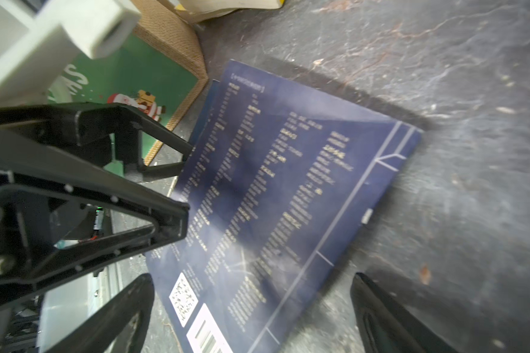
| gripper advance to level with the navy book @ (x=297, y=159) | 43 millimetres. |
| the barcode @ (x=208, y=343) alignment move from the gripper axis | Left 30 millimetres, down 64 millimetres. |
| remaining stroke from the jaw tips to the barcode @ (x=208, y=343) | 9 millimetres. |
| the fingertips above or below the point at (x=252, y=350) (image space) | Above. |
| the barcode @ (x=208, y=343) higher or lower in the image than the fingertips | Lower. |
